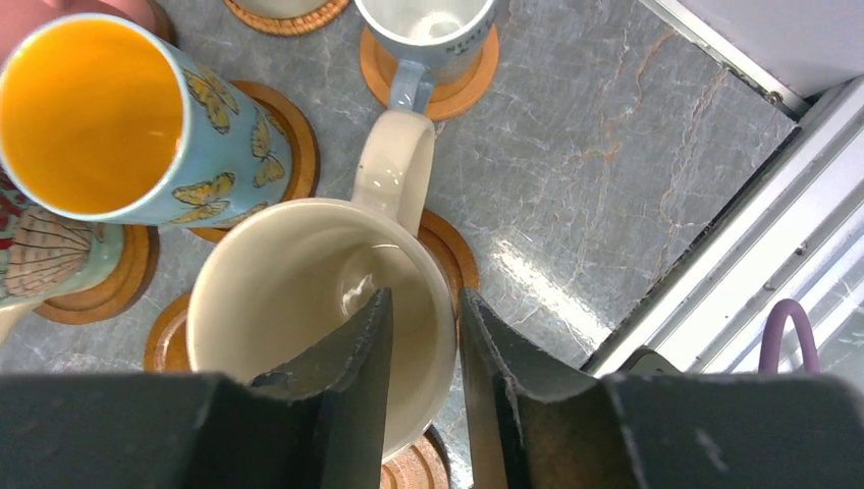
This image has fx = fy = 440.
**Question:** I need to center on the brown coaster near (94,305). Shift left or right? Tell me briefly.
**Answer:** My answer: left.

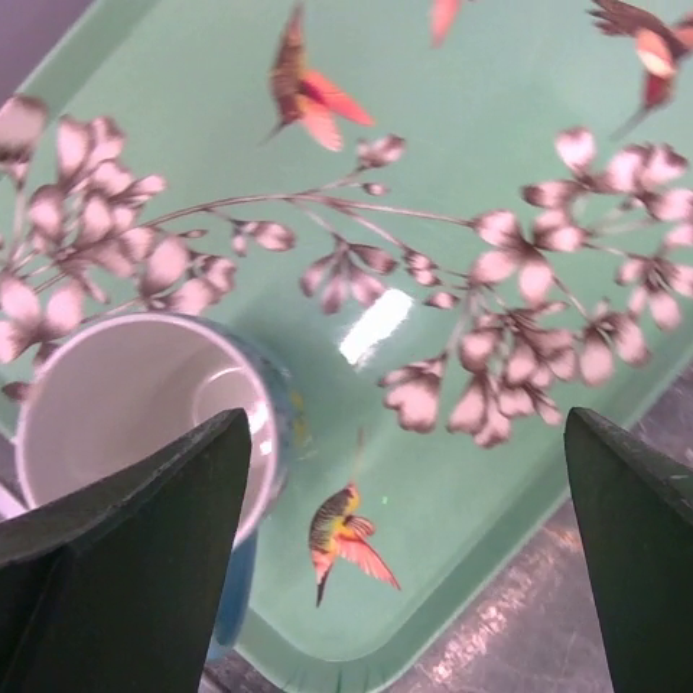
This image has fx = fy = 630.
**Question:** I need to center on the cup near (176,378). Shift left or right? Tell me briefly.
**Answer:** My answer: left.

